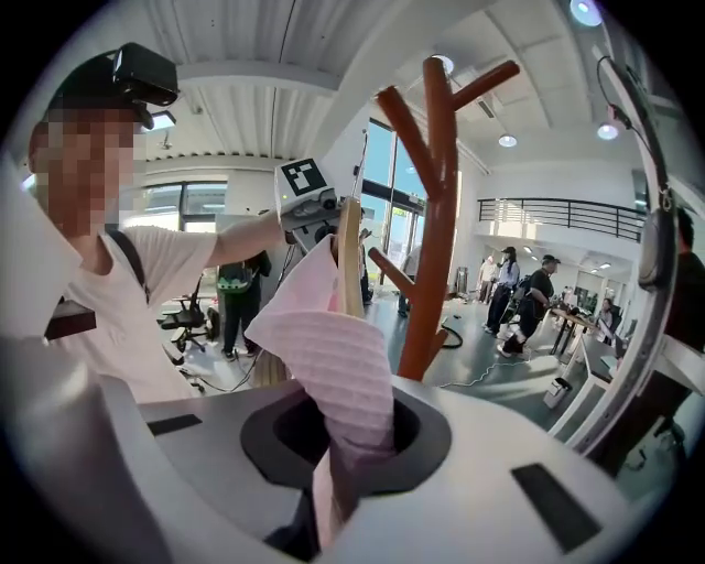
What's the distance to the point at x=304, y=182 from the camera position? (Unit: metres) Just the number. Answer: 0.216
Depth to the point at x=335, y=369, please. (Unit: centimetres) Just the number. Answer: 7.4
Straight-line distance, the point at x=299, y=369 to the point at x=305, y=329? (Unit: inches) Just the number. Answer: 0.8
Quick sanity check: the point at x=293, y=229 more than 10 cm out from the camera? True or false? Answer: True.
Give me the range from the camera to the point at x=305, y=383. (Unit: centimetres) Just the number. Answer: 7.3
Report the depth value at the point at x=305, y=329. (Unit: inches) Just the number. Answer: 3.2
